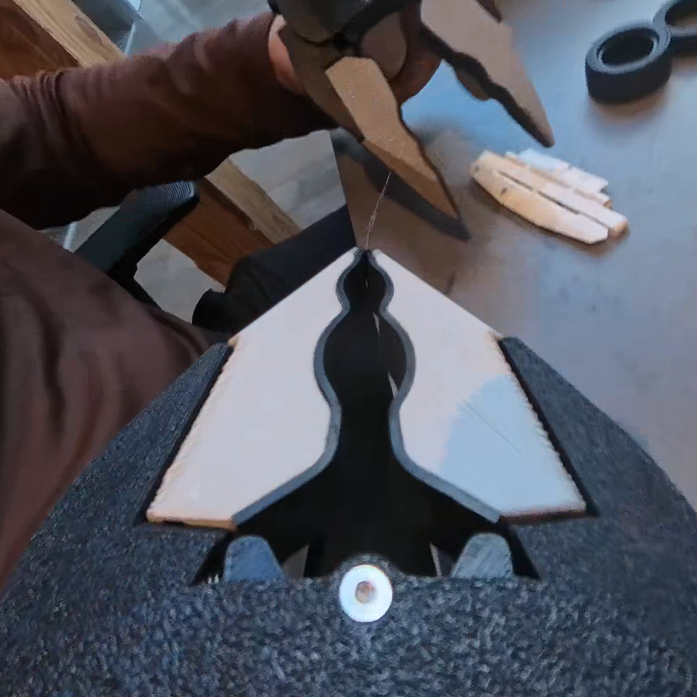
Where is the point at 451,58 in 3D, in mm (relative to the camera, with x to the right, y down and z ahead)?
(53, -150, 216)

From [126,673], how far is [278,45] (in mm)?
325

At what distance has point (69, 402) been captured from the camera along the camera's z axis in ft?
0.945

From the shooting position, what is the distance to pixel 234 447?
0.250 ft

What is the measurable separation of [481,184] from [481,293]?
75mm

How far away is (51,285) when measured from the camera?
0.340 meters

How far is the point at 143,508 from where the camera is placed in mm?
69

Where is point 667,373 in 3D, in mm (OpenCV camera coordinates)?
(134, 9, 187)

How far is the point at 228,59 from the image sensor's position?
0.302 metres

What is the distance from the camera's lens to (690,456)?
0.570 ft

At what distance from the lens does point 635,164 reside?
0.227m

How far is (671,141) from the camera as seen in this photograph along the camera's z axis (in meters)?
0.222

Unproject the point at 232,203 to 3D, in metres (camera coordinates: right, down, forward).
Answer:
(-0.243, -0.315, 0.952)

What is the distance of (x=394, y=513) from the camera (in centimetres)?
32.2

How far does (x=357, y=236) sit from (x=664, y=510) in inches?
10.59
